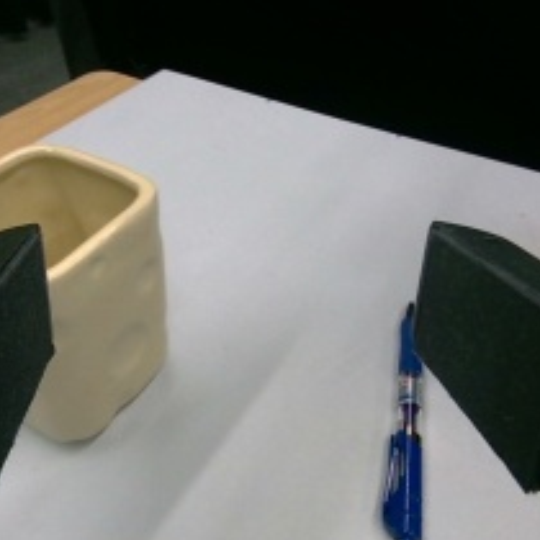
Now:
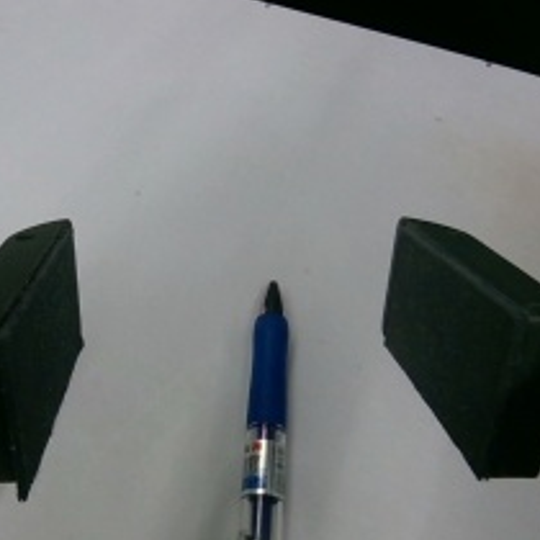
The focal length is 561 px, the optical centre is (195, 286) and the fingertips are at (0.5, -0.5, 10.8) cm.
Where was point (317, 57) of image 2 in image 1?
[434, 172]
